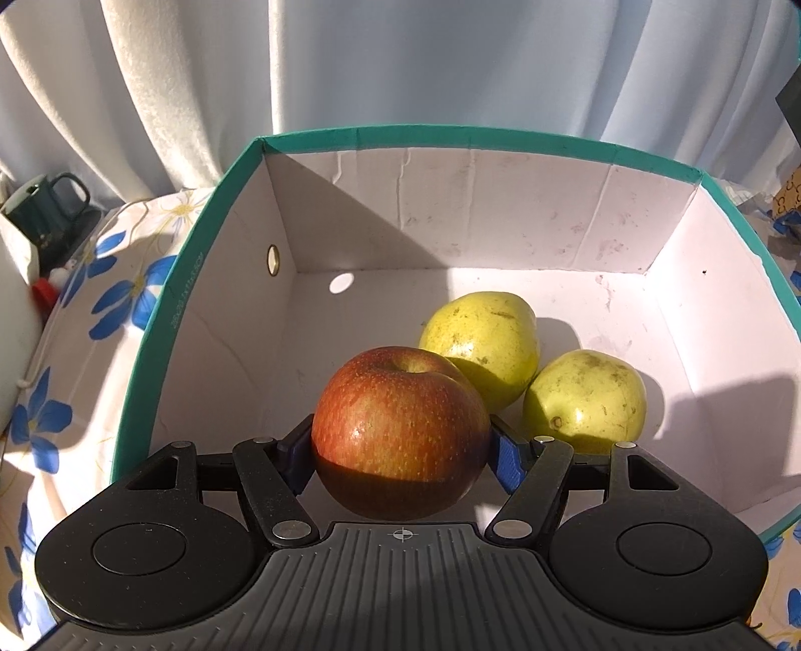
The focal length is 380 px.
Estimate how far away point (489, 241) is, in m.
0.239
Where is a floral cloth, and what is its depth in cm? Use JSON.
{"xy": [112, 283], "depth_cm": 26.3}
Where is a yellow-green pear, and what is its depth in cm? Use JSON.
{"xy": [485, 333], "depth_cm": 16.6}
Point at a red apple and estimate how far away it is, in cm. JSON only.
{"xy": [401, 425], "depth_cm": 10.1}
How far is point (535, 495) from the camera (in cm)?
7.0
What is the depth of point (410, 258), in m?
0.251
